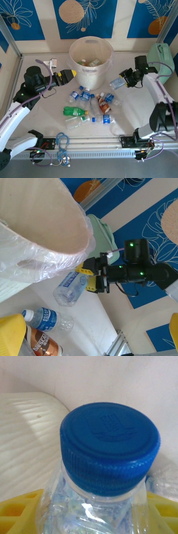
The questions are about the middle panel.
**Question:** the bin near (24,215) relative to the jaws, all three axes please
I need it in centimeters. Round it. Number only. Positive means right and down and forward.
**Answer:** -19, -3, 33

